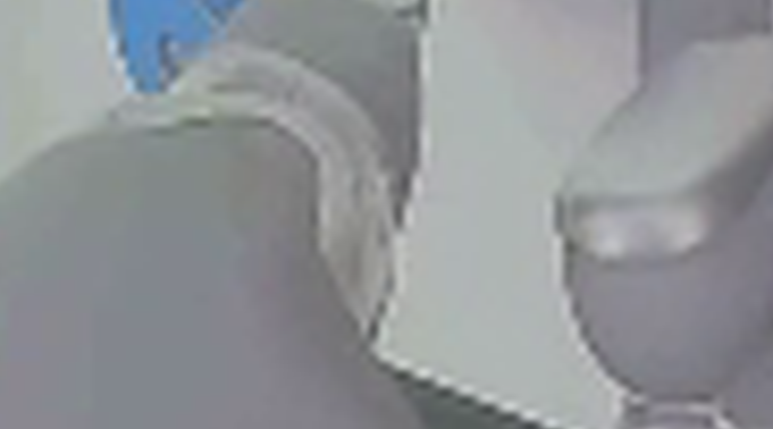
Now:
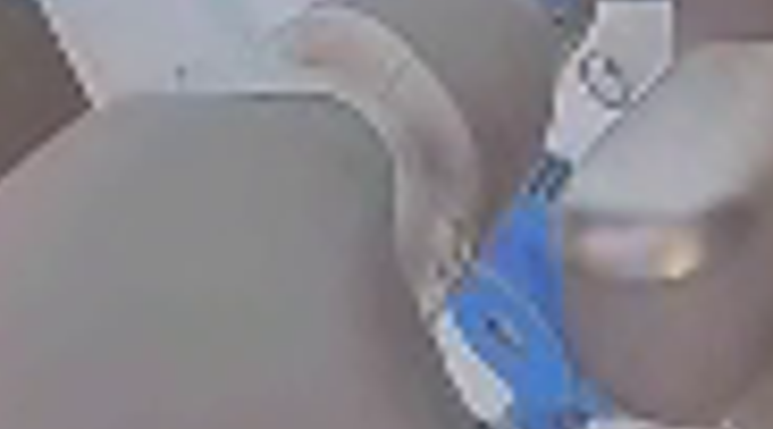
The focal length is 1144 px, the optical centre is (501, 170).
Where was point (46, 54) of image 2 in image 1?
out of view
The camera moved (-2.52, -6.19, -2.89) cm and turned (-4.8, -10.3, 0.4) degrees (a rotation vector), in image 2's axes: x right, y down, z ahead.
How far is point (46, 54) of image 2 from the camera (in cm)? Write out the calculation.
Match in image 1: out of view, so can't triangulate
Estimated depth ≈ 44.7 cm
